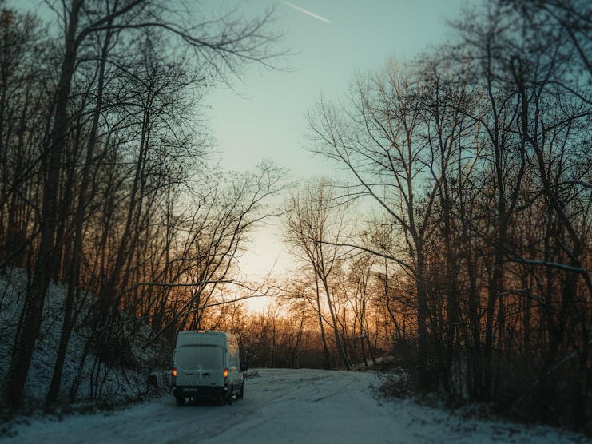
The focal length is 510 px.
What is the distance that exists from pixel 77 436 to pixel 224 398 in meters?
8.02

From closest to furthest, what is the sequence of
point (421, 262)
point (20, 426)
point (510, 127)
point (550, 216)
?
point (20, 426)
point (550, 216)
point (510, 127)
point (421, 262)

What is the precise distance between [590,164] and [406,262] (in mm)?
8712

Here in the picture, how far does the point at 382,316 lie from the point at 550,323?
32.6 m

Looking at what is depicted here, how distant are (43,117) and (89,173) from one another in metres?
1.93

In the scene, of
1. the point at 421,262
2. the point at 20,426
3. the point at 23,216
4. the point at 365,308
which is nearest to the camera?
the point at 20,426

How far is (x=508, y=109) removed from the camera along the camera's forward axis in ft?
49.4

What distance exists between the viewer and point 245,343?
57154mm

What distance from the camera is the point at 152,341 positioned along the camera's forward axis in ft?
75.2

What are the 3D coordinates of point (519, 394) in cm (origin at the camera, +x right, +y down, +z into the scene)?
(474, 366, 1068)

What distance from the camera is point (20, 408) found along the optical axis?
10.6 metres

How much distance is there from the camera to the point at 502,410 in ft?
36.0

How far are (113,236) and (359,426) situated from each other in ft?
47.7

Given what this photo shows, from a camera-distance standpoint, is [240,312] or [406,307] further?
[240,312]

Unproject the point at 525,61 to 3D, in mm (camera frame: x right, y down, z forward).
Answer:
(5061, -3550, 11120)

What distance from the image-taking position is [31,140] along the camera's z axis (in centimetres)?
1459

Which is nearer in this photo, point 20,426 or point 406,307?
point 20,426

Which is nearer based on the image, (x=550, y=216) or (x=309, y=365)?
(x=550, y=216)

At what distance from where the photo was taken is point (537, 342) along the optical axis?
11.4 metres

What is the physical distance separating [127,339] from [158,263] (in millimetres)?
7243

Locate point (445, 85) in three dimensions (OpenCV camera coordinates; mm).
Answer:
(3987, -3652, 13472)

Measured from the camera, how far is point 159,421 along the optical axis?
1200cm

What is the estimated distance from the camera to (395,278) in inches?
940
